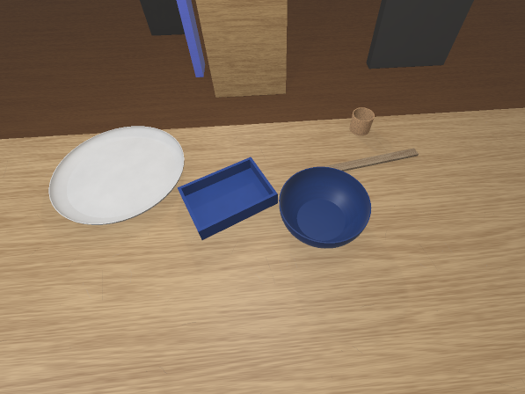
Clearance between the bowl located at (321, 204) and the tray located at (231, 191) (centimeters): 1.4
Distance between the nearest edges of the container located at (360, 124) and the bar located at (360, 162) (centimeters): 6.7
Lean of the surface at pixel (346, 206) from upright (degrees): 50
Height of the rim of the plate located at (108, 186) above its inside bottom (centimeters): 1.5
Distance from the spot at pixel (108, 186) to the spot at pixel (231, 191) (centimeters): 23.5
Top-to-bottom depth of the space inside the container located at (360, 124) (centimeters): 3.8
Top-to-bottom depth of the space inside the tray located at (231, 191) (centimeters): 2.4
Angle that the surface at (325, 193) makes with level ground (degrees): 40
